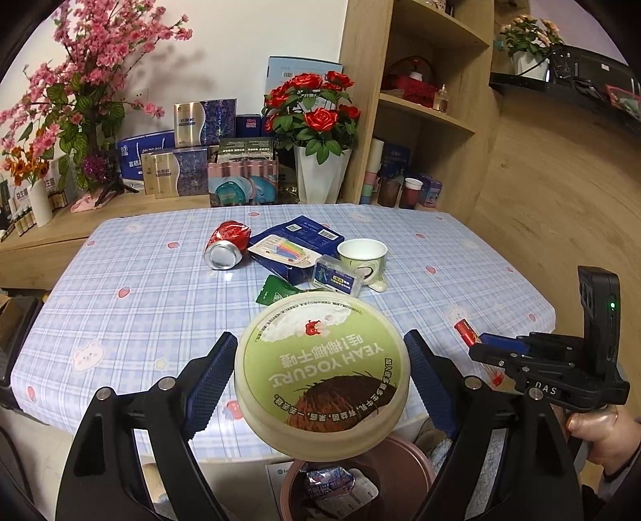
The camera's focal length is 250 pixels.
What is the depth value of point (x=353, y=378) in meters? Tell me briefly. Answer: Maybe 0.095 m.
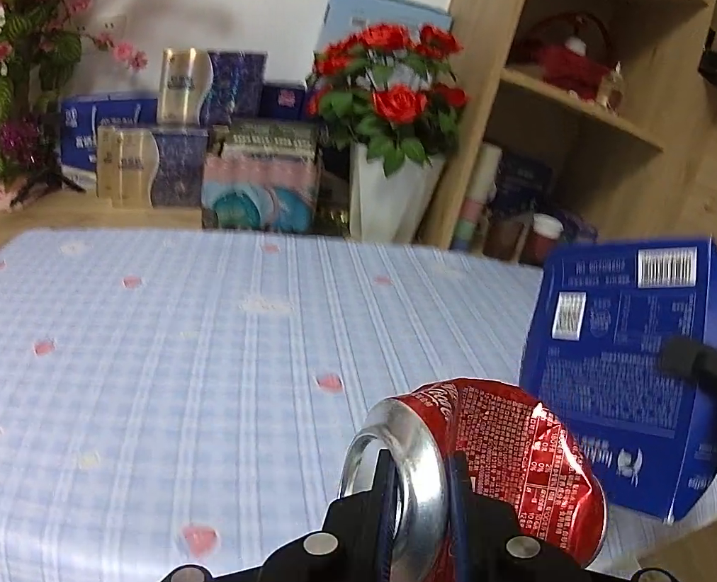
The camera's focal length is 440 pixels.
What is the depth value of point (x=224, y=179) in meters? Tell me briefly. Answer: Maybe 0.694 m.
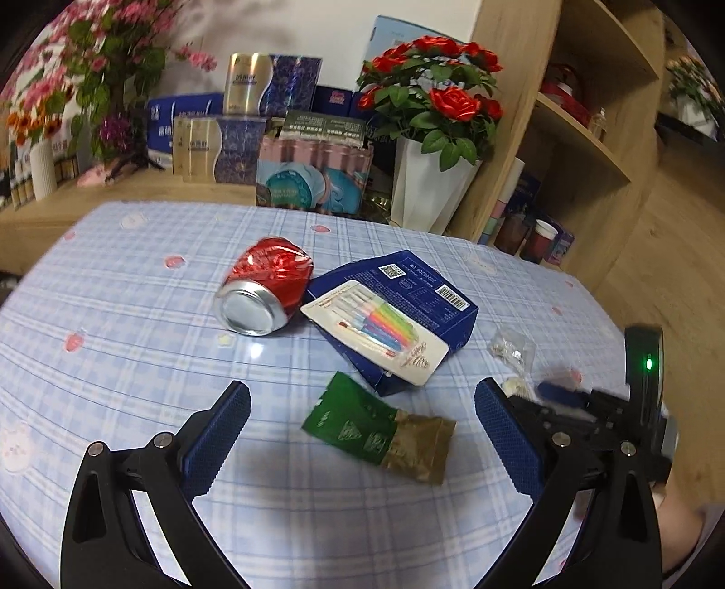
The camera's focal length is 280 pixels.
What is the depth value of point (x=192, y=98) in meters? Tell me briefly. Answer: Maybe 0.493 m.
